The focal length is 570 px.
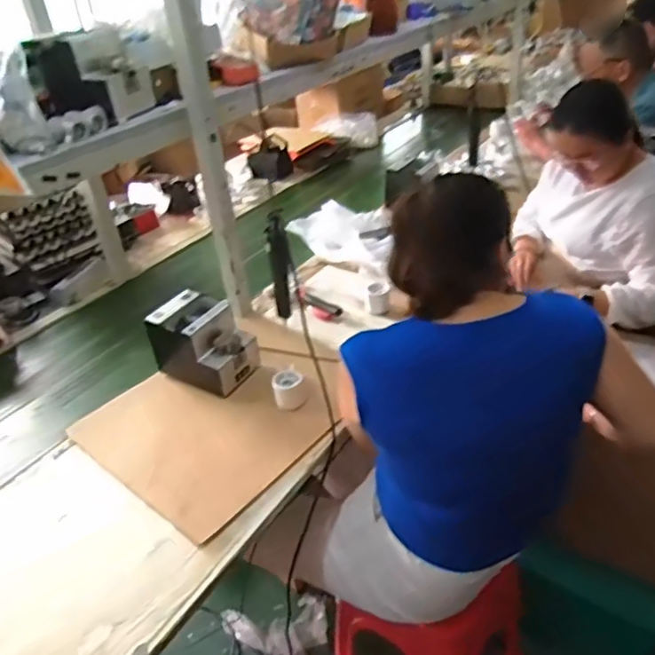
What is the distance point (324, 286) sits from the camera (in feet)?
5.087

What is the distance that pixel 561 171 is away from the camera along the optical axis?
5.000ft

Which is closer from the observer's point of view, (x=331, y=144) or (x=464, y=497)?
(x=464, y=497)

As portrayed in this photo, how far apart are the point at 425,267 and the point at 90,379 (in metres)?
0.995

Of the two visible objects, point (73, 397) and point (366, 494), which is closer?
point (366, 494)

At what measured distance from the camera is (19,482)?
103.5 cm

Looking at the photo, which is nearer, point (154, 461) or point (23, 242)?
point (154, 461)

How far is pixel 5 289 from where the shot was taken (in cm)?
153.8

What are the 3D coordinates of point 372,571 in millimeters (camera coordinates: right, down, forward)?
(79, 429, 1005)

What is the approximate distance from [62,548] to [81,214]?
1017 millimetres

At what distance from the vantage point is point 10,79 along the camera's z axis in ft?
2.952

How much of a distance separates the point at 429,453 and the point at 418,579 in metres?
0.215

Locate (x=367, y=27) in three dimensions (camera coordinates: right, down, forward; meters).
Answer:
(0.117, -0.867, 1.650)

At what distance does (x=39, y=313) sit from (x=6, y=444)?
0.504 meters

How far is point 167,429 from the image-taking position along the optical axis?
1.110 m

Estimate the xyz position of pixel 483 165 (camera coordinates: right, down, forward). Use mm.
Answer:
(557, -579, 2043)

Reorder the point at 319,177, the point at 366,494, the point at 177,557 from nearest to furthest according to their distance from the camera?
1. the point at 177,557
2. the point at 366,494
3. the point at 319,177

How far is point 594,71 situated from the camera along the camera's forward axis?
202.2 centimetres

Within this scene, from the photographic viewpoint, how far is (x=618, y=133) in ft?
4.119

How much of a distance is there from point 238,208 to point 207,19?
2.348ft

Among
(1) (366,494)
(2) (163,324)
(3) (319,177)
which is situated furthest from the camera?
(3) (319,177)

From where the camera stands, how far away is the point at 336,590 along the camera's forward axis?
105.4cm

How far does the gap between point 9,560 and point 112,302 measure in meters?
0.756
